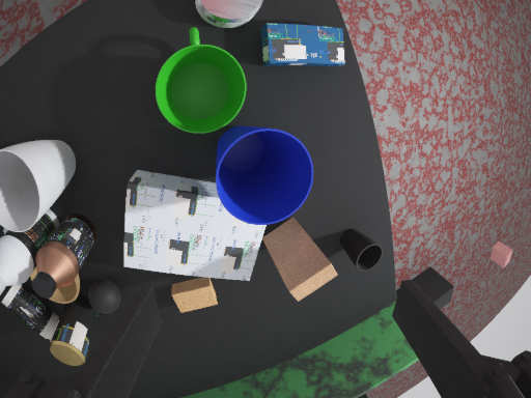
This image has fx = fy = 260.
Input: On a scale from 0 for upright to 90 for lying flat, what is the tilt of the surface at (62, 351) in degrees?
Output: 90 deg
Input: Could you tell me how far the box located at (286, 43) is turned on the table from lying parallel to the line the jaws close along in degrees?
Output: 3 deg
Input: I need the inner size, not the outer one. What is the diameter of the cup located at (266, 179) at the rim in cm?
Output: 8.8 centimetres
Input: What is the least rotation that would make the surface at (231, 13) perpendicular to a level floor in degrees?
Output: 88 deg
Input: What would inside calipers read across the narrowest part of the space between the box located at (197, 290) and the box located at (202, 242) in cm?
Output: 4.1 centimetres
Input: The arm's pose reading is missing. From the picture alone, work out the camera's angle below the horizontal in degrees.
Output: 64 deg
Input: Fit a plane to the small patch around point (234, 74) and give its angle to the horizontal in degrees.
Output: 84 deg
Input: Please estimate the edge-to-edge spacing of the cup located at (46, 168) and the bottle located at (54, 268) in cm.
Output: 3.7 centimetres
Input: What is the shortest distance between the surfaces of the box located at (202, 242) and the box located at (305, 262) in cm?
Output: 2.4 centimetres
